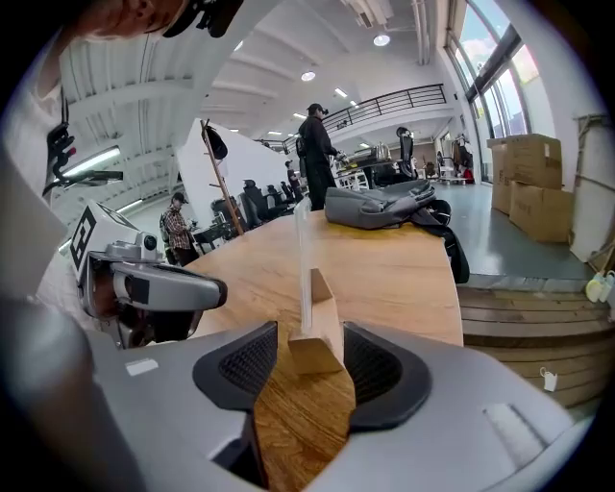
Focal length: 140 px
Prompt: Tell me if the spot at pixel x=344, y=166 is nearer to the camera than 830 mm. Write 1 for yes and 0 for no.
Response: 0

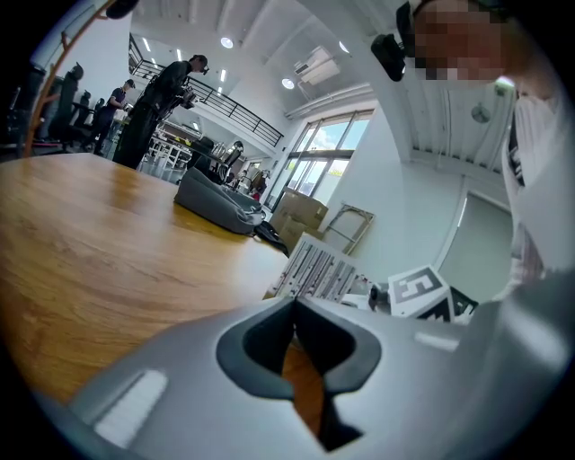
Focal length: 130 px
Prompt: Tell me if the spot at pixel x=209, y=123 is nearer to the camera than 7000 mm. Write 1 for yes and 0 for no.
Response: 1

